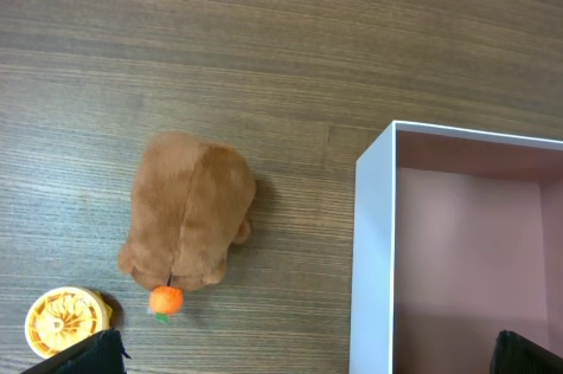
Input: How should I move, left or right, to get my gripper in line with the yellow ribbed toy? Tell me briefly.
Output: Left, no doubt.
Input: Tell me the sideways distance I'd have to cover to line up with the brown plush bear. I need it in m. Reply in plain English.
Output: Roughly 0.070 m to the left for the brown plush bear.
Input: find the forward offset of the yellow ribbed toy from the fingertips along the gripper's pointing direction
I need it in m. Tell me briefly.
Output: Approximately 0.135 m.
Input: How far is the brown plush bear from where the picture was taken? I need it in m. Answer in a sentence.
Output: That's 0.234 m.
